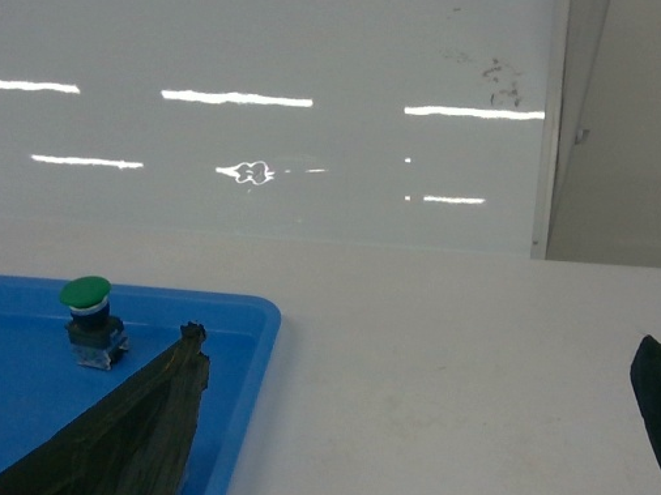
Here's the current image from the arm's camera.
Would tapping the green button at <82, 293> from the left move it closer to the middle of the image?
yes
Pulling the shallow blue tray at <1, 417> to centre it in the picture: is the leading edge its left or right side?
right
